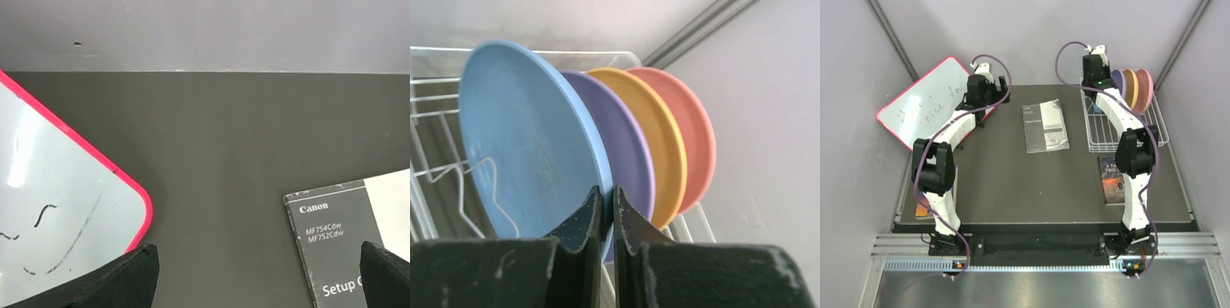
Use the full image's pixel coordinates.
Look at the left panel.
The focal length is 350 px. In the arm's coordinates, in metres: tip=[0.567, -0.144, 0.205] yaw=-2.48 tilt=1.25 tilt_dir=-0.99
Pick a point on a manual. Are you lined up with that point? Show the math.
Manual: at (346, 260)
Going straight down, the gripper lands at: (213, 298)
Gap right in the image ≈ 0.124 m
Gap up in the image ≈ 0.038 m
Image right, in the arm's axes = (cos(yaw), sin(yaw)) = (cos(-2.48), sin(-2.48)) = (-0.789, -0.614)
Image up, in the arm's axes = (-sin(yaw), cos(yaw)) = (0.614, -0.789)
Move = gap right × image right + gap up × image up = 0.124 × (-0.789, -0.614) + 0.038 × (0.614, -0.789) = (-0.075, -0.106) m
New position = tip + move = (0.567, -0.144) + (-0.075, -0.106) = (0.492, -0.250) m
Distance to move = √((-0.075)² + (-0.106)²) = 0.130 m
Lined up (within 0.02 m)? 0.130 ≥ 0.02, so no
